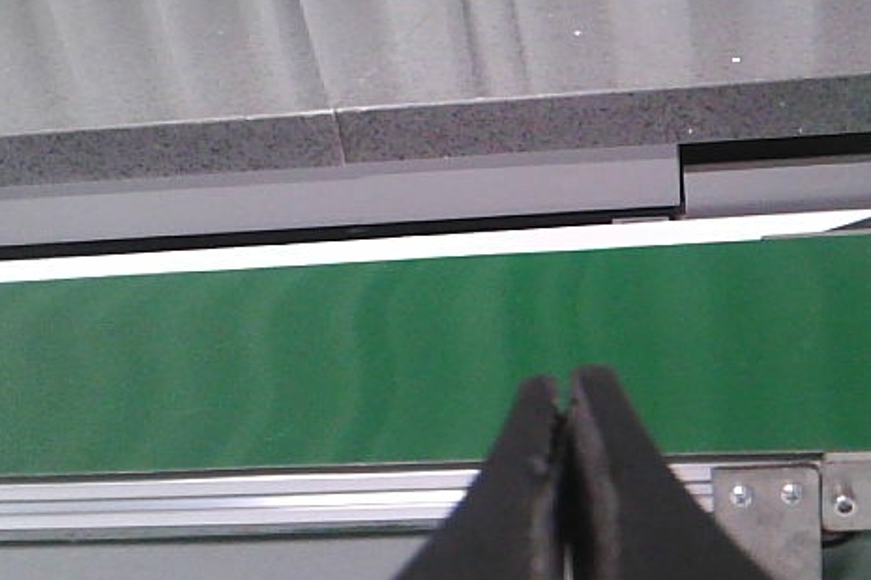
### Question for the scene: gripper goes 0.06 meters ahead in its facing direction — is the metal bracket still beyond it?
Yes

### Operator check: the metal bracket left or right of TCP?
right

### State the up/down offset of the metal bracket from the gripper's pointing line in the end effector's frame. (Unit: metres)
0.127 down

